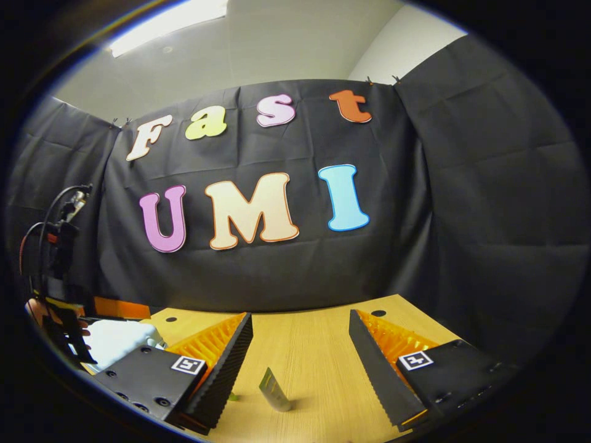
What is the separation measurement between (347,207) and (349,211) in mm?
19

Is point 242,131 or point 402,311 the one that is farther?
point 242,131

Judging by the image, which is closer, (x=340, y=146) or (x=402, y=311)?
(x=402, y=311)

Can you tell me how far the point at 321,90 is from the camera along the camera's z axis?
2.852 ft

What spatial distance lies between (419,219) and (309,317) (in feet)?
2.279

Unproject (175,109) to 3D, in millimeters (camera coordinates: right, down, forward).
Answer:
(-740, -789, 847)

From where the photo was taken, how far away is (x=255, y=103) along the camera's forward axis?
853 mm

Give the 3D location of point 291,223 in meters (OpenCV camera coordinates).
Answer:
(-0.016, 0.009, 0.774)

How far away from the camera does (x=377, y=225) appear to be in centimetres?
77.1

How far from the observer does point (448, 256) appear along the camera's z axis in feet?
2.378

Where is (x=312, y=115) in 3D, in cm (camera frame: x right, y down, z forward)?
(8.0, -59.7, 84.5)

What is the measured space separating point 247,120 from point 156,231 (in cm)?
74.1

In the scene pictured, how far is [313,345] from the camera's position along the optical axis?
485 millimetres

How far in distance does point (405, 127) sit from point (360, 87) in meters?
0.410

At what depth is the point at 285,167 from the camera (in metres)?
0.810

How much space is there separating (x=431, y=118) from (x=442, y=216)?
58.9 cm

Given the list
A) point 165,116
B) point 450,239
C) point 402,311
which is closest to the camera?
point 402,311

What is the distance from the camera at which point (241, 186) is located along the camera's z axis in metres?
0.791

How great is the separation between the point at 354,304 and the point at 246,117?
1.104m

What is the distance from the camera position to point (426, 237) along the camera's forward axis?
79.1cm

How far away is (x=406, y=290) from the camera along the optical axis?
30.06 inches

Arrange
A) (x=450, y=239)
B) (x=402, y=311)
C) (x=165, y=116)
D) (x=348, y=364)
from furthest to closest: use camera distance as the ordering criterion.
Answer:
(x=165, y=116) → (x=450, y=239) → (x=402, y=311) → (x=348, y=364)
